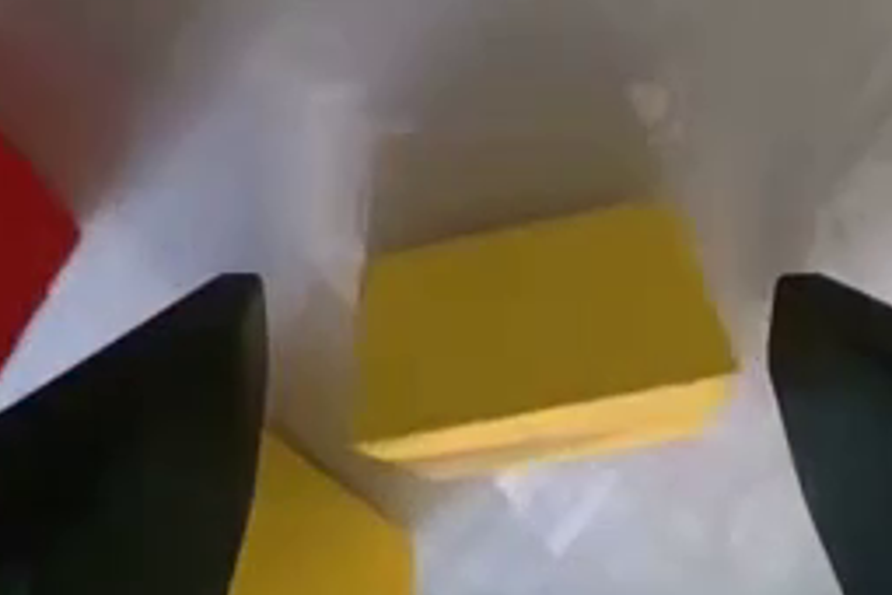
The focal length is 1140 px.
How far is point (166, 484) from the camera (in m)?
0.077
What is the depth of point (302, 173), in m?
0.115
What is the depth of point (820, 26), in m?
0.106
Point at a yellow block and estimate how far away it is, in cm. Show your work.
Position in the image: (543, 337)
Opposite edges: (361, 379), (715, 309)
Size in pixels = √((715 − 361)² + (379 − 309)²) = 361 px
True size ≈ 3.2 cm
Depth = focal length × true size ÷ size in pixels = 1140 × 3.2 ÷ 361 = 10.1 cm
